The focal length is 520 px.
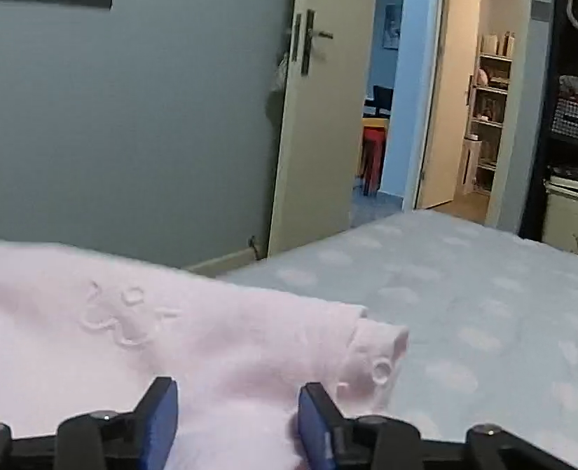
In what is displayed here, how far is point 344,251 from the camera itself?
3.593 feet

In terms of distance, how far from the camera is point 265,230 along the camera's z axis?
2.23 m

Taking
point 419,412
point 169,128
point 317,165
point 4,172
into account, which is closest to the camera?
point 419,412

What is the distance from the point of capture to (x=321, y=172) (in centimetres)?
232.7

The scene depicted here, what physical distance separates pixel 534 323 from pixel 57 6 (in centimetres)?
134.5

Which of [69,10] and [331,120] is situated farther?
[331,120]

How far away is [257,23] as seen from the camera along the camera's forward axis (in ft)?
6.06

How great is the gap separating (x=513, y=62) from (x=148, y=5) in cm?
159.7

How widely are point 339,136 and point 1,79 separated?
158.8cm

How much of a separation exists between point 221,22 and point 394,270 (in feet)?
3.75

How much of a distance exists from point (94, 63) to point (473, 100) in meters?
3.45

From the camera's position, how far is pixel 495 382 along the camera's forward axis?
2.085ft

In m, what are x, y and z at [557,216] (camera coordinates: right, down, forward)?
(1.310, -0.107, 2.309)

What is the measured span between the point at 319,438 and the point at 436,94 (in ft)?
12.38

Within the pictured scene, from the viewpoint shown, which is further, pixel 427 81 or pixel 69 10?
pixel 427 81

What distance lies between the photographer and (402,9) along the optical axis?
3.48 metres

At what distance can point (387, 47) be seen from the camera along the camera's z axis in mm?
3823

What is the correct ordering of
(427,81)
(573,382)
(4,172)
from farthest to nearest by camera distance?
(427,81)
(4,172)
(573,382)

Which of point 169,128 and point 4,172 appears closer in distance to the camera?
point 4,172

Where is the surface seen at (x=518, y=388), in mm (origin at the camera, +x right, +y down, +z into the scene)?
(308, 197, 626)

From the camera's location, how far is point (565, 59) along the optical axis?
2.24 meters

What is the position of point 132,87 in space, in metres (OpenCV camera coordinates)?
(-0.466, -0.453, 1.490)

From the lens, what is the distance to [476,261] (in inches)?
45.66
